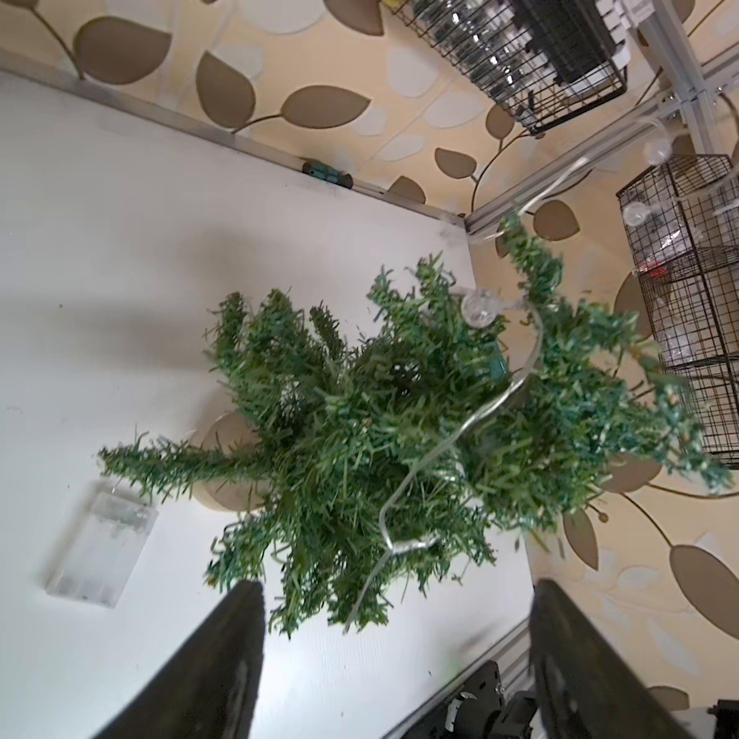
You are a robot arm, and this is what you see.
<question>How far must I translate sideways so my jaws align with the battery box at [101, 547]? Answer in cm. Roughly is fine. Spell it out.</question>
<answer>Left by twenty-six centimetres</answer>
<question>How far past the fingertips, in the pointing direction, is the battery box at [101, 547]? Answer in cm. Roughly is fine. Spell it out.</question>
<answer>Nineteen centimetres</answer>
